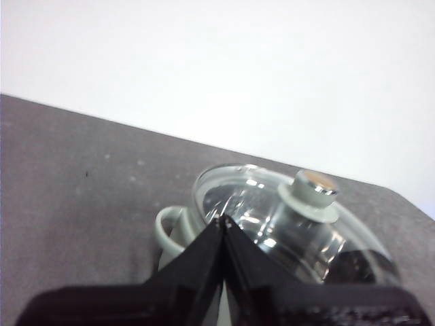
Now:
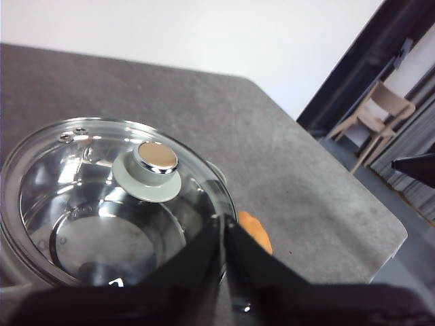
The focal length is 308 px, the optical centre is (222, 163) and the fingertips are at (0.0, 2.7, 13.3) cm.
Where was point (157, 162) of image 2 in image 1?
[320, 182]
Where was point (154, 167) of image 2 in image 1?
[317, 187]
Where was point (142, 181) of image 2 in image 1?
[305, 201]
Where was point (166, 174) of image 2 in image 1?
[327, 196]
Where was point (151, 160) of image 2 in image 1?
[315, 180]
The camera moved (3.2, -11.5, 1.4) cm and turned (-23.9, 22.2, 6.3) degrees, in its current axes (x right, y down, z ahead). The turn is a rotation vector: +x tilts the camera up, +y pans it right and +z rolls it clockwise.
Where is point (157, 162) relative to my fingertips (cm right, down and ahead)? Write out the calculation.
In image 1: (320, 182)
Lens distortion: small
With the camera's turn undone = (320, 182) rotated by (23.9, -22.2, -6.3) degrees = (192, 45)
Shift in y = 45 − 162 = -117 px
Pixels from centre = 45 − 163 = -118 px
Depth = (focal length × move down − pixels from centre × move ahead) ÷ shift = (308 × (-11.5) − (-118) × 1.4) ÷ (-117) = (-3542 − (-165.2)) ÷ (-117) = -3376.8 ÷ (-117) = 28.9 cm
Right of the camera = (x − centre x) × depth ÷ focal length = (157 − 222) × 28.9 ÷ 308 = -6.1 cm
Down from the camera = (y − centre y) × depth ÷ focal length = (162 − 163) × 28.9 ÷ 308 = -0.1 cm
From the fingertips = (right, down, depth) − fingertips = (-6.1, -0.1, 28.9) − (0.0, 2.7, 13.3) = (-6.1, -2.8, 15.6) cm
Between the fingers? no
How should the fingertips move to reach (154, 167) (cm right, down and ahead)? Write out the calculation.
In image 1: (317, 187)
Lens distortion: small
With the camera's turn undone = (317, 187) rotated by (23.9, -22.2, -6.3) degrees = (190, 50)
Shift in y = 50 − 167 = -117 px
Pixels from centre = 50 − 163 = -113 px
Depth = (focal length × move down − pixels from centre × move ahead) ÷ shift = (308 × (-11.5) − (-113) × 1.4) ÷ (-117) = (-3542 − (-158.2)) ÷ (-117) = -3383.8 ÷ (-117) = 28.9 cm
Right of the camera = (x − centre x) × depth ÷ focal length = (154 − 222) × 28.9 ÷ 308 = -6.4 cm
Down from the camera = (y − centre y) × depth ÷ focal length = (167 − 163) × 28.9 ÷ 308 = 0.4 cm
From the fingertips = (right, down, depth) − fingertips = (-6.4, 0.4, 28.9) − (0.0, 2.7, 13.3) = (-6.4, -2.3, 15.6) cm
Between the fingers? no
